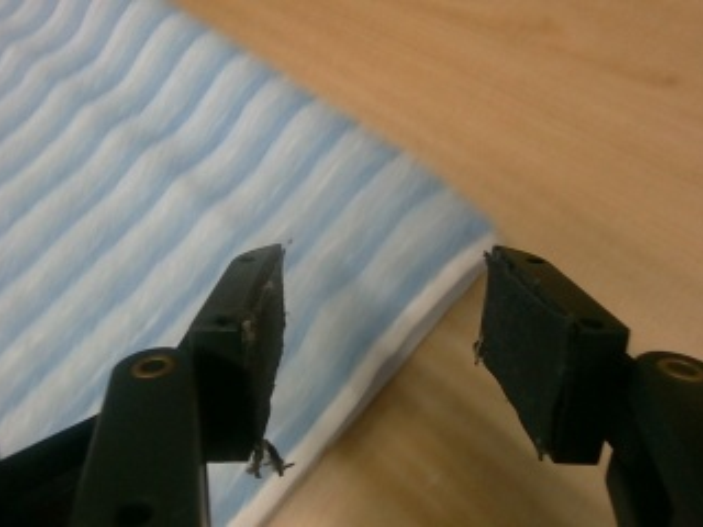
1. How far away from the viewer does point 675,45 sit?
Around 18.4 cm
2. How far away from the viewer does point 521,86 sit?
Around 18.3 cm
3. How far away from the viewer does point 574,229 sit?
Around 16.0 cm
